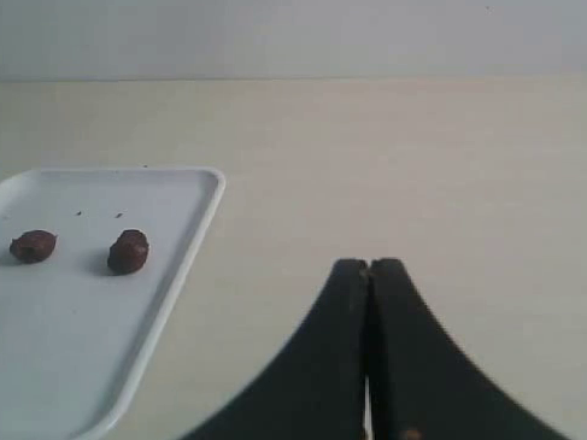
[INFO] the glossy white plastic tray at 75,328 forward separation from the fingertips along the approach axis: 0.208 m.
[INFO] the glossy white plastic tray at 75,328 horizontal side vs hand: Left.
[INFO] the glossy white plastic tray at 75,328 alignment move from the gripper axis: Left: 0.178 m and down: 0.170 m.
